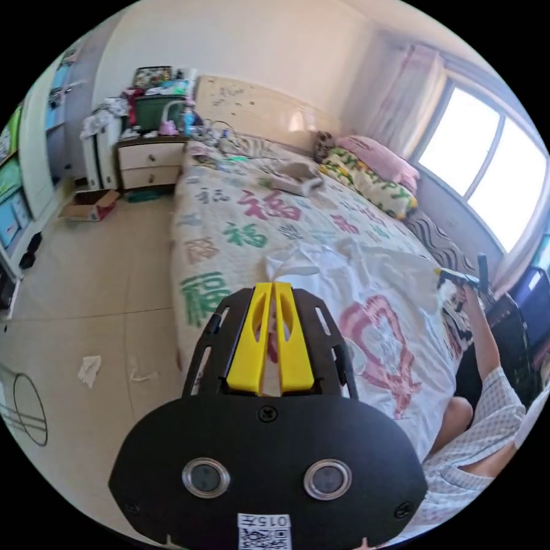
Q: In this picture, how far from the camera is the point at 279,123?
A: 141.7 centimetres
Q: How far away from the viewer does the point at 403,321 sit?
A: 39.7 centimetres
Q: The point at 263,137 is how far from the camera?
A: 147.3 centimetres
